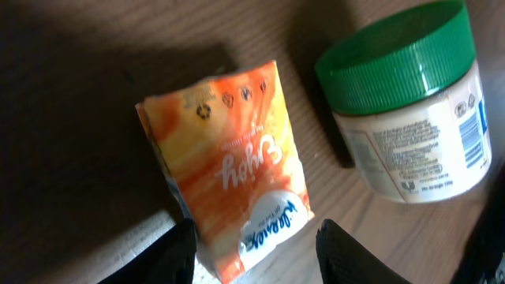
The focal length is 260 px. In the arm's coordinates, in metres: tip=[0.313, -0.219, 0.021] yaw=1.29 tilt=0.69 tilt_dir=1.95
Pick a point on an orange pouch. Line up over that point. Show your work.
Orange pouch: at (216, 123)
Going straight down, the gripper lands at: (250, 232)
Gap right in the image ≈ -0.014 m
Gap up in the image ≈ 0.041 m
Image right, in the arm's axes = (cos(yaw), sin(yaw)) = (cos(1.29), sin(1.29)) = (0.277, 0.961)
Image up, in the arm's axes = (-sin(yaw), cos(yaw)) = (-0.961, 0.277)
Move = gap right × image right + gap up × image up = -0.014 × (0.277, 0.961) + 0.041 × (-0.961, 0.277) = (-0.043, -0.002) m
Target = tip + move = (0.313, -0.219) + (-0.043, -0.002) = (0.270, -0.221) m
Distance to move = √((-0.043)² + (-0.002)²) = 0.043 m
Lined up already (within 0.02 m)? 0.043 ≥ 0.02, so no
